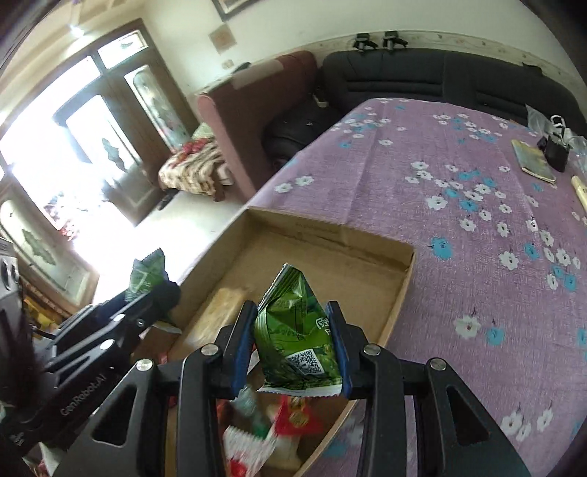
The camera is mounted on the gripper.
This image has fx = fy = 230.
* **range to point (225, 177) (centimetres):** 141.6
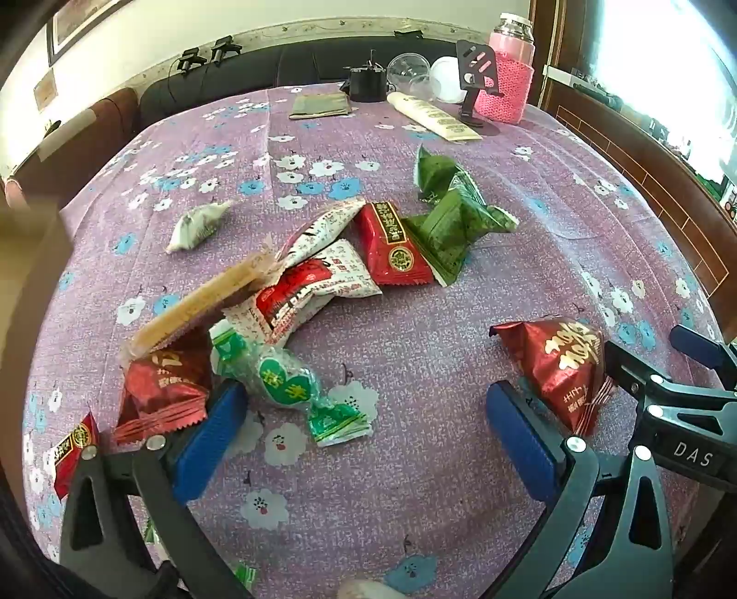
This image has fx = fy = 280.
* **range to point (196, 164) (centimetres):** 23.3
